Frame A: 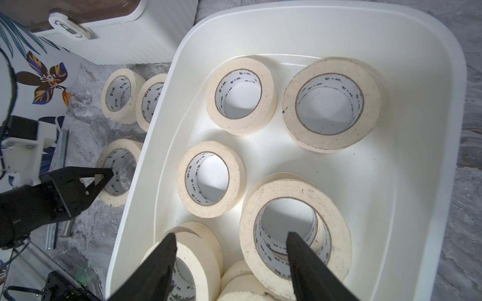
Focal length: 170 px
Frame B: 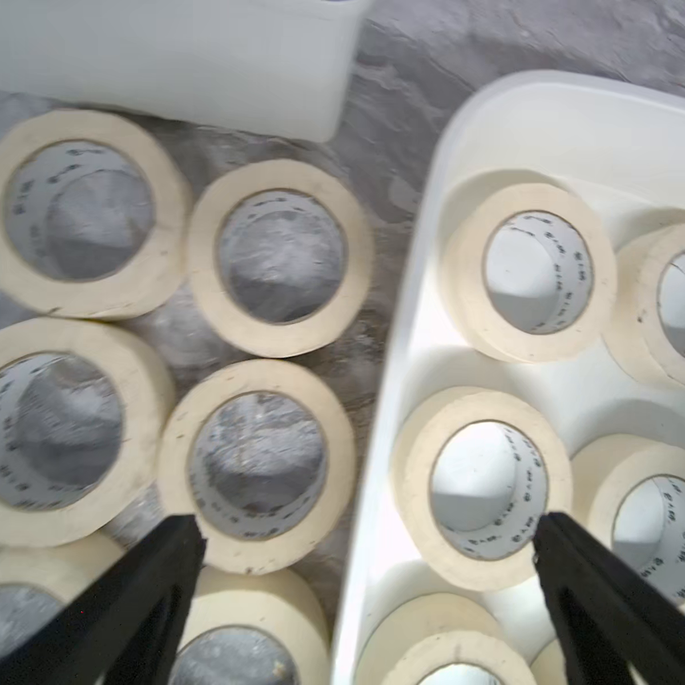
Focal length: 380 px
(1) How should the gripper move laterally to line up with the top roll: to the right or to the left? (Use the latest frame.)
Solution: Right.
